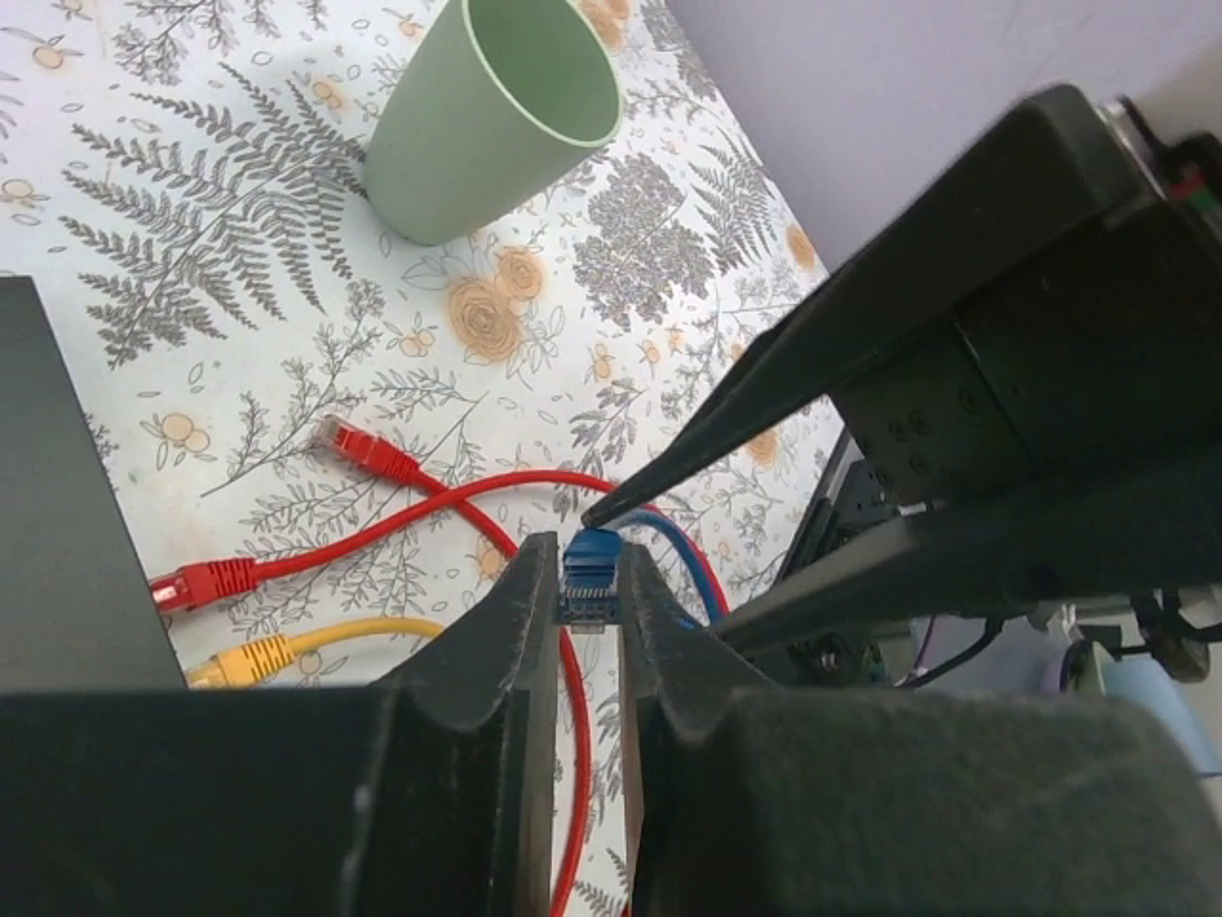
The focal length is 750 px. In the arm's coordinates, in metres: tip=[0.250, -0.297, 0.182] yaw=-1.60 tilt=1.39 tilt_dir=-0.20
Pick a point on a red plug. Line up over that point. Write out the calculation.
Red plug: at (367, 449)
Where the gripper would land: (571, 562)
Error right in the image ≈ 0.015 m (measured parallel to the ground, though from here the point appears left of the landing spot)
Error up in the image ≈ 0.082 m
Image right, in the arm's axes = (cos(yaw), sin(yaw)) = (cos(-1.60), sin(-1.60)) = (-0.029, -1.000)
Image up, in the arm's axes = (-sin(yaw), cos(yaw)) = (1.000, -0.029)
Move = error right · image right + error up · image up = 0.015 · (-0.029, -1.000) + 0.082 · (1.000, -0.029) = (0.082, -0.017) m
Goal = tip + move = (0.250, -0.297) + (0.082, -0.017) = (0.332, -0.314) m
Distance to move = √(0.082² + (-0.017)²) = 0.084 m
Lined up already (within 0.02 m)? 0.084 ≥ 0.02, so no
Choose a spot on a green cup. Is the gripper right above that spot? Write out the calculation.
Green cup: at (499, 106)
Where the gripper would land: (571, 562)
Error right in the image ≈ 0.002 m
Error up in the image ≈ 0.179 m
Image right, in the arm's axes = (cos(yaw), sin(yaw)) = (cos(-1.60), sin(-1.60)) = (-0.029, -1.000)
Image up, in the arm's axes = (-sin(yaw), cos(yaw)) = (1.000, -0.029)
Move = error right · image right + error up · image up = 0.002 · (-0.029, -1.000) + 0.179 · (1.000, -0.029) = (0.179, -0.007) m
Goal = tip + move = (0.250, -0.297) + (0.179, -0.007) = (0.429, -0.304) m
Distance to move = √(0.179² + (-0.007)²) = 0.179 m
Lined up (within 0.02 m)? 0.179 ≥ 0.02, so no
